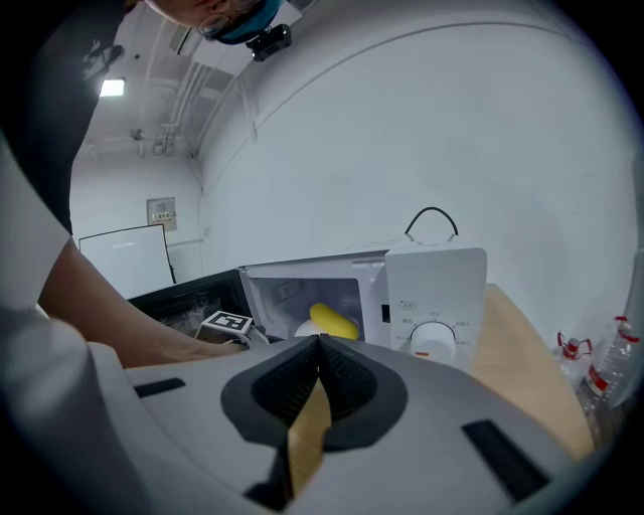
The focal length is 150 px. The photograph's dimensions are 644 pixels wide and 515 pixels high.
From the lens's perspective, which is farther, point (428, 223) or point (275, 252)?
point (275, 252)

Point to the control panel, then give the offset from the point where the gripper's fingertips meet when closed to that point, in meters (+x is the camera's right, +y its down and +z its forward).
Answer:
(436, 307), offset (0.096, -0.015, -0.008)

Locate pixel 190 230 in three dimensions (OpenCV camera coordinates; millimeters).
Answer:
(-1895, -393, 1782)

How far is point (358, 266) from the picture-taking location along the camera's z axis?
0.536ft

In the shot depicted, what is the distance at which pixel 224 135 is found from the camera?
4.122ft

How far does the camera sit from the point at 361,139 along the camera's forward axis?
0.583 meters

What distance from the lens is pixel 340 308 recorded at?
1.601 feet

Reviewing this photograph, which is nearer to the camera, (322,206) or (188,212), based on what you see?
(322,206)

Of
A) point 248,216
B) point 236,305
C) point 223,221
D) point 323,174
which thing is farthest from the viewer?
point 223,221

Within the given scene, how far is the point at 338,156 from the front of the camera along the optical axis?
2.181 feet

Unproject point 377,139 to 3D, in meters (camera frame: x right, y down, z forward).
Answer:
(0.247, -0.522, 0.546)

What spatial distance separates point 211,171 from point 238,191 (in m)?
0.897

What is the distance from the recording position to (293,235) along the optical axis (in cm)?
93.6

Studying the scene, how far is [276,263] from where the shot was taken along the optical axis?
0.254m

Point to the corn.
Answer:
(332, 322)

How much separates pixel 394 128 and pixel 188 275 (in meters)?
2.674

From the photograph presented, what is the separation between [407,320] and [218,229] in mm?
2043

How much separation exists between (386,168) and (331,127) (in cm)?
38.5

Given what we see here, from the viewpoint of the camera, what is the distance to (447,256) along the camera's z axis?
0.089 metres
